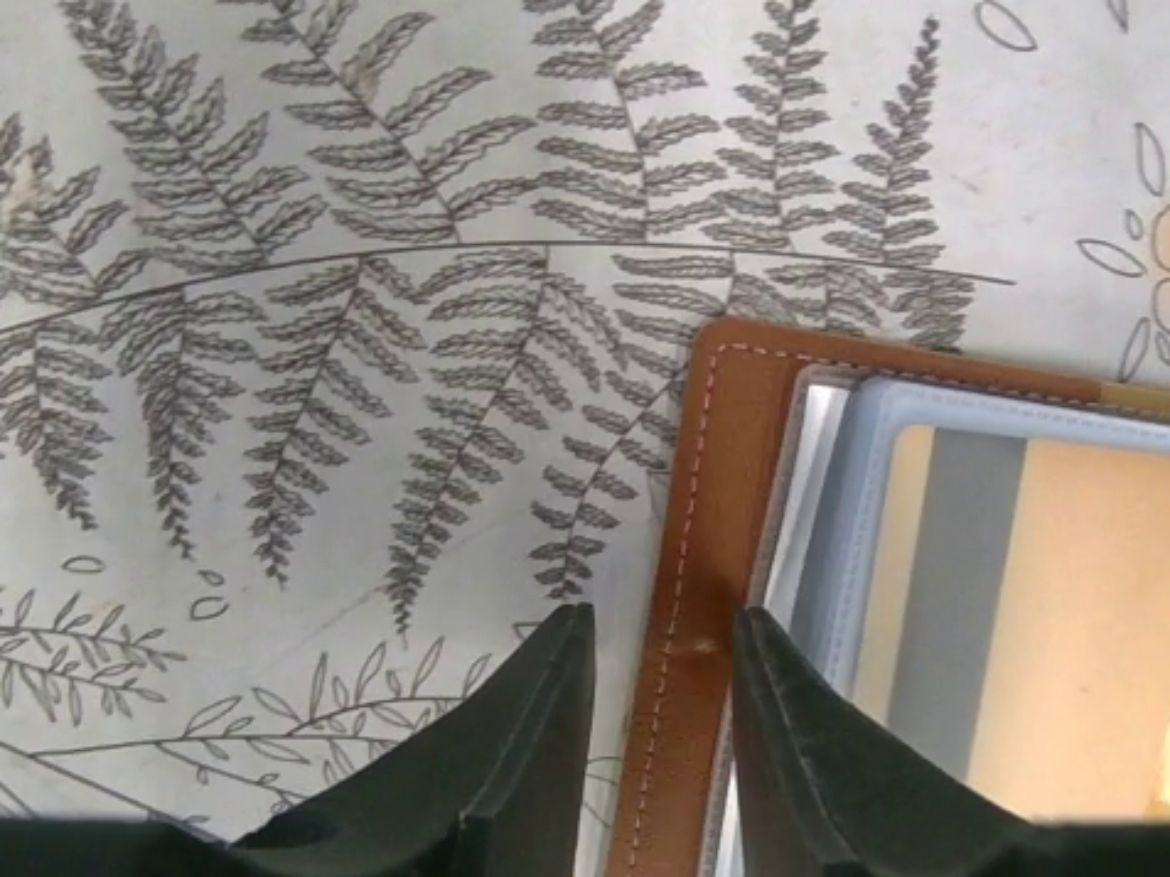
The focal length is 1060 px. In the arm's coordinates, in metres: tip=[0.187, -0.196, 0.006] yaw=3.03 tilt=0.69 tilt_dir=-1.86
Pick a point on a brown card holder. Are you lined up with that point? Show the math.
Brown card holder: at (755, 357)
Where the gripper would land, going straight down: (661, 624)
Offset right in the picture: about 0.014 m
Offset up in the picture: about 0.038 m
Picture right, in the arm's axes = (cos(yaw), sin(yaw)) = (cos(3.03), sin(3.03)) = (-0.994, 0.111)
Picture up, in the arm's axes = (-sin(yaw), cos(yaw)) = (-0.111, -0.994)
Move = offset right * picture right + offset up * picture up = 0.014 * (-0.994, 0.111) + 0.038 * (-0.111, -0.994) = (-0.018, -0.036) m
Goal = tip + move = (0.187, -0.196) + (-0.018, -0.036) = (0.169, -0.232) m
Length of the move = sqrt((-0.018)^2 + (-0.036)^2) = 0.040 m
Lined up (within 0.02 m)? 0.040 >= 0.02, so no
